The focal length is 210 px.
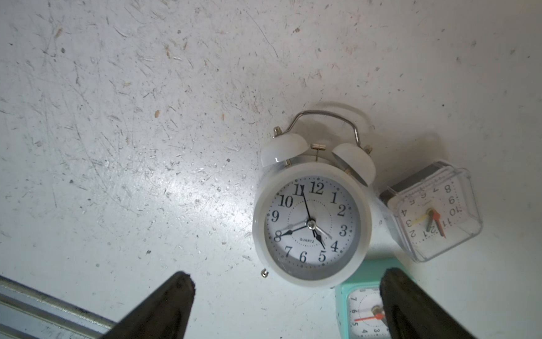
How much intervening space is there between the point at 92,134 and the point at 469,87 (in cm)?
32.0

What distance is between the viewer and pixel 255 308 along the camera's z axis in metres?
0.20

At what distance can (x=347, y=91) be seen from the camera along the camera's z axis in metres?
0.17

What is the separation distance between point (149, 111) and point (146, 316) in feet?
0.49

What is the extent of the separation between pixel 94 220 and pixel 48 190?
44 mm

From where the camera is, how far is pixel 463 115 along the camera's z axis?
0.548 ft

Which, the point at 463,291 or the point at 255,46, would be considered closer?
the point at 255,46

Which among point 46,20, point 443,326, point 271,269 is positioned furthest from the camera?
point 46,20

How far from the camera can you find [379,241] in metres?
0.19

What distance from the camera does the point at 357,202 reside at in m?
0.14

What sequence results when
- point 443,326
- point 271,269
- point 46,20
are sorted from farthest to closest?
point 46,20 > point 271,269 > point 443,326

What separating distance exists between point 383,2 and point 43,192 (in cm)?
32.2

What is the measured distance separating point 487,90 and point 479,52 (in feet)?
0.10

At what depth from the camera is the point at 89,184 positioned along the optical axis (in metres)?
0.19

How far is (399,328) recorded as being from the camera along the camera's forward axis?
8.1 cm

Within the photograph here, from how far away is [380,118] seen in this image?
171mm

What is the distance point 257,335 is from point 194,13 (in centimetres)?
27.2

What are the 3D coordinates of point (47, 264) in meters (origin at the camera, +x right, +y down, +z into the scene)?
(-0.202, 0.080, 0.204)

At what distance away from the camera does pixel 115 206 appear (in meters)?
0.19

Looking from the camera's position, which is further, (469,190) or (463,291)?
(463,291)

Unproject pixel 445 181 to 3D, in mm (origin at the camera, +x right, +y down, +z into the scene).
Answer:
(133, 9, 150)

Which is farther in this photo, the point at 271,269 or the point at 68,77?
the point at 68,77

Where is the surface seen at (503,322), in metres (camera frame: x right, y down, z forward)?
(0.229, 0.141, 0.192)
